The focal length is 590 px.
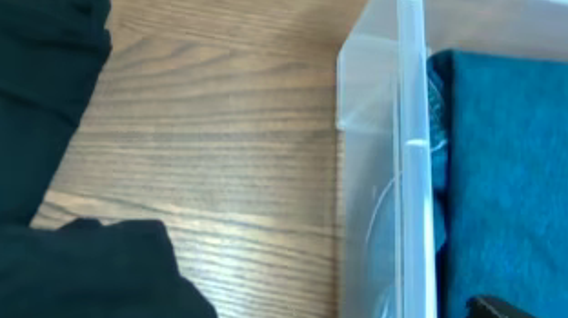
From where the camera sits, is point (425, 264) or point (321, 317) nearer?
point (425, 264)

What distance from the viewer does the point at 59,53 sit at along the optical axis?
0.34m

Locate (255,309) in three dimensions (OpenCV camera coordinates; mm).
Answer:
(-19, 91, 369)

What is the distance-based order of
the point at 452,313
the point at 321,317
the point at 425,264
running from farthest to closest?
the point at 321,317
the point at 452,313
the point at 425,264

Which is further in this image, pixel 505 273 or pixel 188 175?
pixel 188 175

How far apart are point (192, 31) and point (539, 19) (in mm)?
232

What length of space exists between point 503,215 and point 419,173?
12.1 centimetres

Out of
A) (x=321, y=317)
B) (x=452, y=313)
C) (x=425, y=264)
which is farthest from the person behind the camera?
(x=321, y=317)

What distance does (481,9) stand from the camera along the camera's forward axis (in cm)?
41.2

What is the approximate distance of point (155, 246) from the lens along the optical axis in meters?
0.33

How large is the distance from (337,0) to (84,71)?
0.21 meters

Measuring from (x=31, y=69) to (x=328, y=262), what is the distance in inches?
8.70

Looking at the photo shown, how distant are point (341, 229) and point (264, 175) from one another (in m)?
0.06

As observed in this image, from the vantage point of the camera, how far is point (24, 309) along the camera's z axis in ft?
0.95

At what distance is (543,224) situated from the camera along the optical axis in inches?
14.61

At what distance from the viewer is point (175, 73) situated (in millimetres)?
403

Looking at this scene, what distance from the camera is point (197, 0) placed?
0.43 m

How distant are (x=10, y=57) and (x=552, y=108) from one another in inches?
13.14

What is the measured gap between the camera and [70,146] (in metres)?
0.36

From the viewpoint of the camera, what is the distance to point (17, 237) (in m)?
0.30

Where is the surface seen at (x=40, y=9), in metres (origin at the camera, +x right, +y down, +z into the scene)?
(-0.149, -0.091, 0.338)

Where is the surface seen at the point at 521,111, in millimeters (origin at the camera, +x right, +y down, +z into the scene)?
(142, -30, 392)

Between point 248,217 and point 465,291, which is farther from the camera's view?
point 248,217
